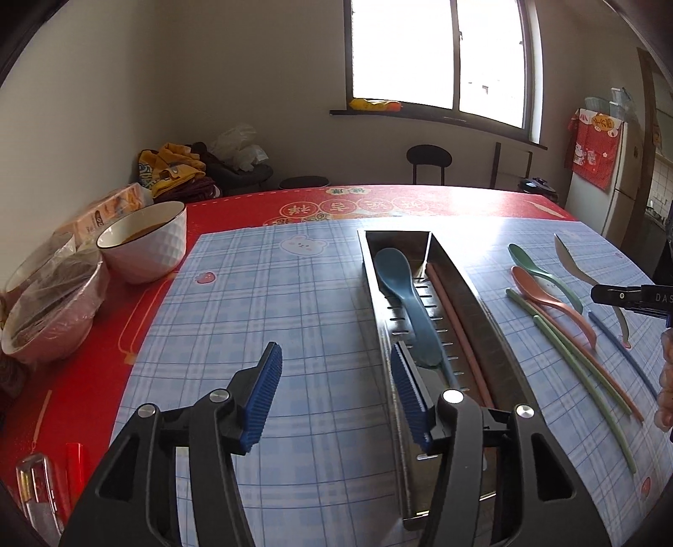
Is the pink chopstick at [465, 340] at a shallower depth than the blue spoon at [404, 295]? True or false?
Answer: True
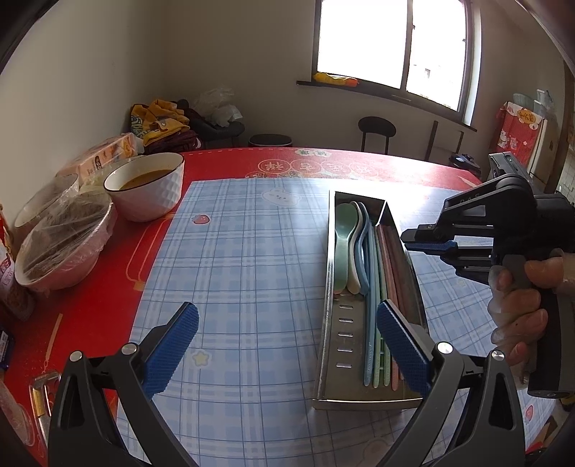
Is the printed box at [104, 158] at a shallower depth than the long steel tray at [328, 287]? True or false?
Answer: False
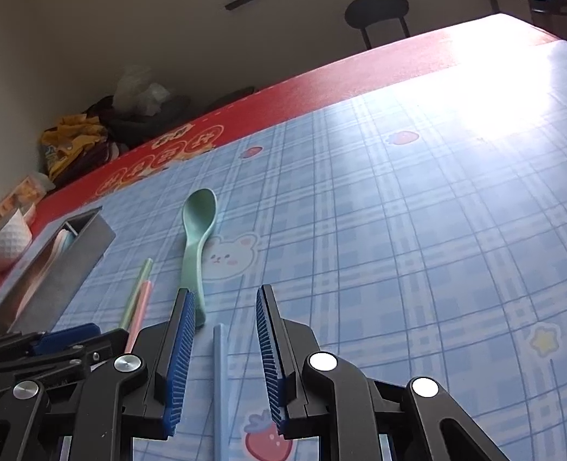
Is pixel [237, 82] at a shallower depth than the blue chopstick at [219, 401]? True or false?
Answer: False
